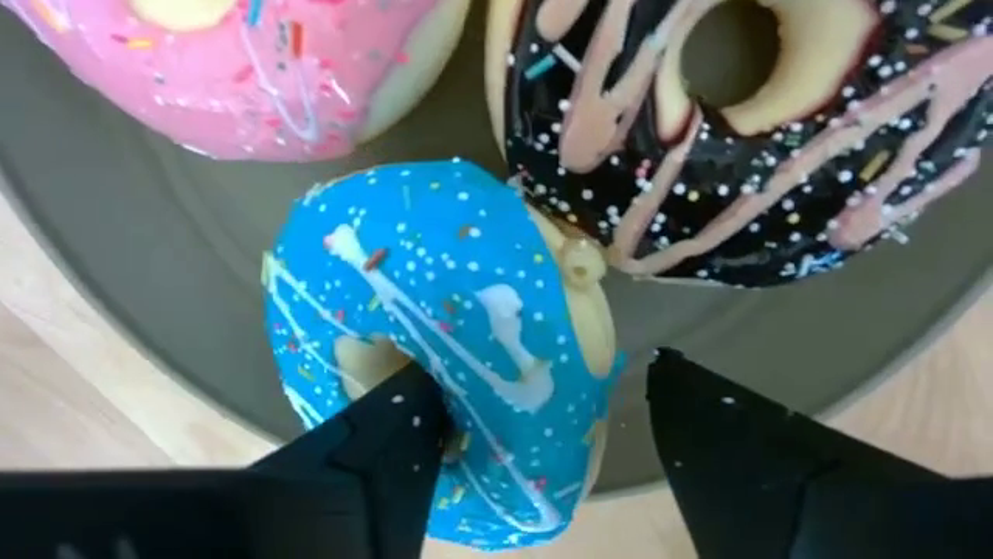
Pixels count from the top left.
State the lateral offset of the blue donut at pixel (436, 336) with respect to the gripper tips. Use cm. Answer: left 2.2
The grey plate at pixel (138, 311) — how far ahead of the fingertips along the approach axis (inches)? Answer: 0.6
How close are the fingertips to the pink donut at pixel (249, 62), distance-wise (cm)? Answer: 7.9
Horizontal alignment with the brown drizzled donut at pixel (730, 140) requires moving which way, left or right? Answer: right
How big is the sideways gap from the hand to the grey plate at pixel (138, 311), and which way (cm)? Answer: left 9.9
